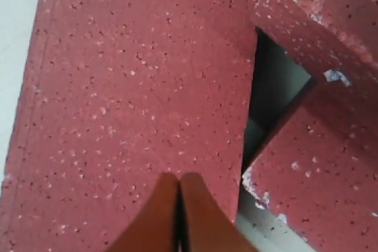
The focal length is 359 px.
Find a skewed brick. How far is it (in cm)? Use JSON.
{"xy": [132, 93], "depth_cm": 18.7}
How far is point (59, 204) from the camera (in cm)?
18.0
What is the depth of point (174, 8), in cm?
19.3
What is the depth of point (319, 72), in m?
0.165
